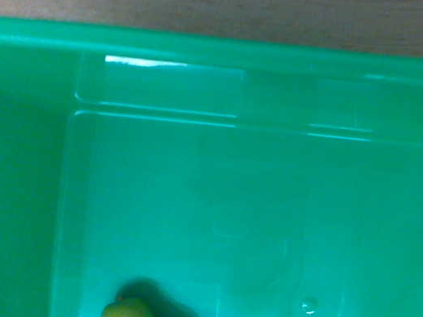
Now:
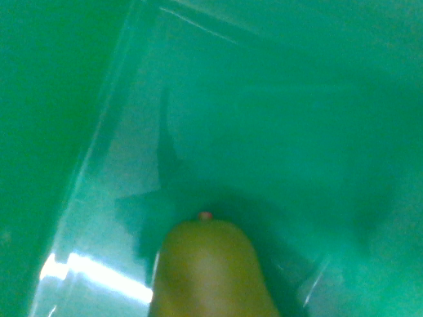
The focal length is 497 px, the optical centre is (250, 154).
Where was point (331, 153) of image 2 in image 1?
[182, 246]
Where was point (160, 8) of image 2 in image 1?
[76, 198]
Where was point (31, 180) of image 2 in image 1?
[31, 303]
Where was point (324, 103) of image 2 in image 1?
[171, 222]
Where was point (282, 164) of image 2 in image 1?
[158, 258]
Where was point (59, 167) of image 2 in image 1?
[44, 292]
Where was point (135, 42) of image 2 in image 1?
[67, 218]
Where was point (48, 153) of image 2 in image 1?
[36, 288]
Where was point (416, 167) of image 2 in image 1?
[226, 241]
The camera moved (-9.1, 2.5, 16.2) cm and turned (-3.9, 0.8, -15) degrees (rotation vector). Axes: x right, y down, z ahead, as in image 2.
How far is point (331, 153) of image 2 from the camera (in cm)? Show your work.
Same point in image 1: (182, 246)
Lens distortion: small
Corrected for the turn = (182, 246) rotated by (3.9, -0.8, 15) degrees = (159, 191)
Parallax in x = 159 - 331 = -172 px
Pixels from centre = 159 - 250 = -91 px
Depth = (focal length * move right - pixels from centre * move ahead) / parallax = (497 * (-9.1) - (-91) * 16.2) / (-172) = (-4522.7 - (-1474.2)) / (-172) = -3048.5 / (-172) = 17.7 cm
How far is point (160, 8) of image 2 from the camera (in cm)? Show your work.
Same point in image 1: (76, 198)
Lens distortion: small
Corrected for the turn = (76, 198) rotated by (3.9, -0.8, 15) degrees = (67, 117)
Parallax in y = 117 - 8 = 109 px
Pixels from centre = 117 - 154 = -37 px
Depth = (focal length * move down - pixels from centre * move ahead) / parallax = (497 * 2.5 - (-37) * 16.2) / 109 = (1242.5 - (-599.4)) / 109 = 1841.9 / 109 = 16.9 cm
